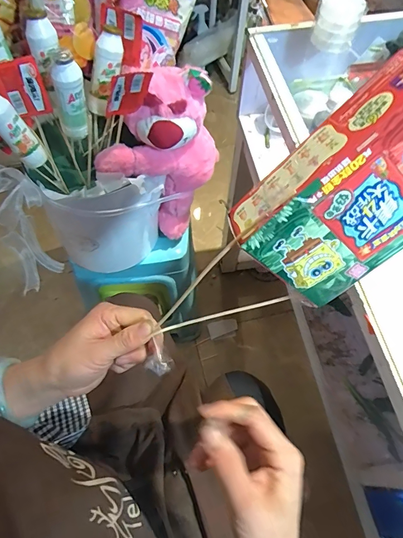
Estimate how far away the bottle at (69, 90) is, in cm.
49.1
